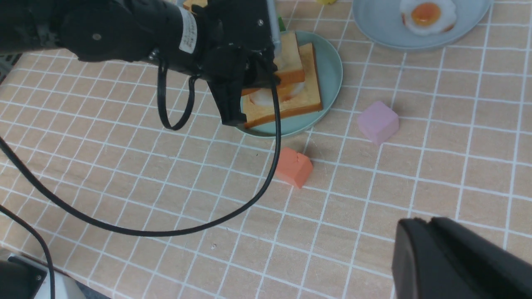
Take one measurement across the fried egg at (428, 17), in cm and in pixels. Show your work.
Physical size ≈ 7.2 cm
Edge pixels: (402, 17), (456, 17)
Size in the image = 456 - 402 = 54 px
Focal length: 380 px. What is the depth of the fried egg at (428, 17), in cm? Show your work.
Distance = focal length × physical size / size in the image = 380 × 7.2 / 54 = 50.7 cm
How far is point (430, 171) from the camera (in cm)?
44.6
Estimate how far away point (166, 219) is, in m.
0.53
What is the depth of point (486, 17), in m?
0.51
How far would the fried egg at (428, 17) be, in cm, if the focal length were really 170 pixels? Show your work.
Distance = focal length × physical size / size in the image = 170 × 7.2 / 54 = 22.7 cm
